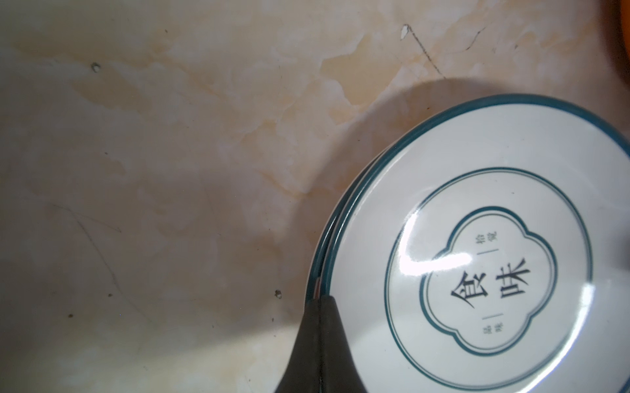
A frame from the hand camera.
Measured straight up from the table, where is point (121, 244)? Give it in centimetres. 0.0
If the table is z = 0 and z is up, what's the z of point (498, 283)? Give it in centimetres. 1.7
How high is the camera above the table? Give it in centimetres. 11.2
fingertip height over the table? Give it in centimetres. 2.6
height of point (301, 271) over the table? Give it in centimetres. 0.0
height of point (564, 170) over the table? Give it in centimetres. 2.2
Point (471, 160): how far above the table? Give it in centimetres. 1.8
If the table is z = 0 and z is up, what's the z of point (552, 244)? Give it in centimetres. 1.9
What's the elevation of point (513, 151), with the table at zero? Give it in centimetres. 2.0
